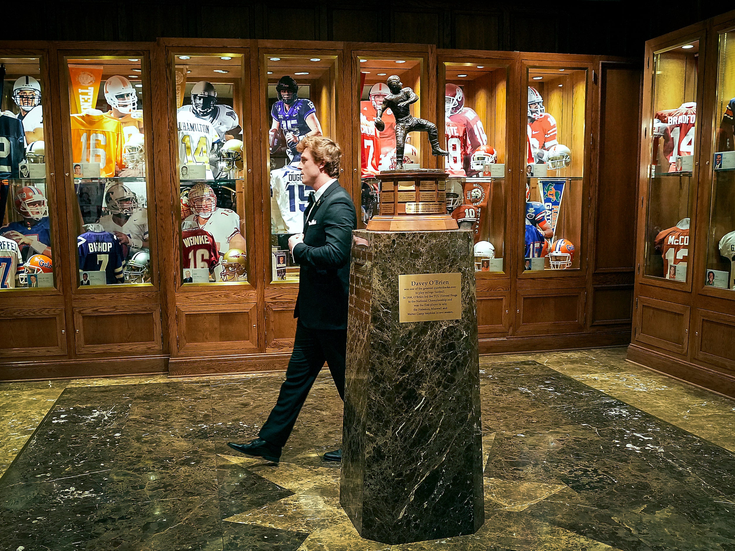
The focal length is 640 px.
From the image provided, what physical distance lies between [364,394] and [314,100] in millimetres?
3312

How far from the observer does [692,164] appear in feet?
15.9

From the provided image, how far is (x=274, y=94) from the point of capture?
5.18 m

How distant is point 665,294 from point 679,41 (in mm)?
1959

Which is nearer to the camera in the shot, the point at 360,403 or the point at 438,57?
the point at 360,403

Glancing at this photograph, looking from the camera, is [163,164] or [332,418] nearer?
[332,418]

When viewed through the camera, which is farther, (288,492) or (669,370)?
(669,370)

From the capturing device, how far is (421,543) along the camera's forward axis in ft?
8.62

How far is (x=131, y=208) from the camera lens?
521 centimetres

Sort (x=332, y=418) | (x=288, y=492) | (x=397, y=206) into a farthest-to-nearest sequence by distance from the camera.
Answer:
(x=332, y=418) → (x=288, y=492) → (x=397, y=206)

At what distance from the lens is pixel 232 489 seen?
3099 millimetres

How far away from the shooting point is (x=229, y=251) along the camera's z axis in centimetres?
520

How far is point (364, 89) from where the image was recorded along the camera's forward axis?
5.38m

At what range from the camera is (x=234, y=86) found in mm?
5213

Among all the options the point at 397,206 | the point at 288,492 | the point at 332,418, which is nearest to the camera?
the point at 397,206

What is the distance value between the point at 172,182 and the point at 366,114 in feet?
5.50

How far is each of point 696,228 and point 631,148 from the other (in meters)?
1.37

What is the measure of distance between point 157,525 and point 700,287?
13.4ft

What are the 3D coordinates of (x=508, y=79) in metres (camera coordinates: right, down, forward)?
(1.22, -1.69, 5.49)

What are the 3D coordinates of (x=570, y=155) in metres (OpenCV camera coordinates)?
(1.84, -1.09, 5.78)

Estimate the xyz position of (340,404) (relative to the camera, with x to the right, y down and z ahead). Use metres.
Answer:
(-0.18, 0.89, 4.39)

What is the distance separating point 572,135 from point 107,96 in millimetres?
3982

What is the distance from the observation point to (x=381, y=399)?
258cm
